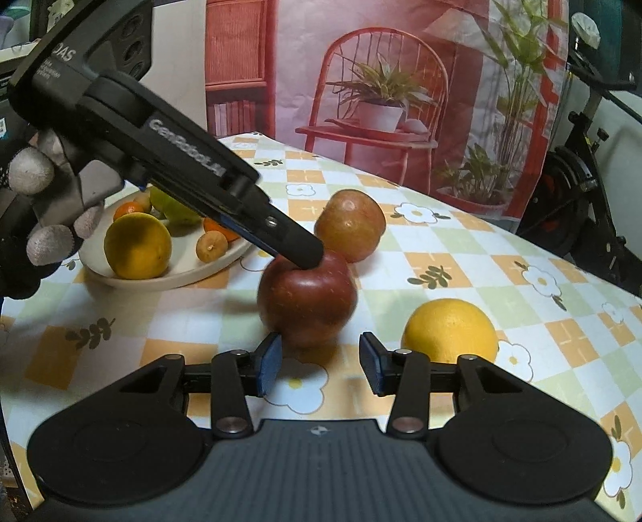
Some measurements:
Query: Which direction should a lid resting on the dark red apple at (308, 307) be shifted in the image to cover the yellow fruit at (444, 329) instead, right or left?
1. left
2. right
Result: 2.
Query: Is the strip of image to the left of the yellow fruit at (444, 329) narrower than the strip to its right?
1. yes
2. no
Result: 2.
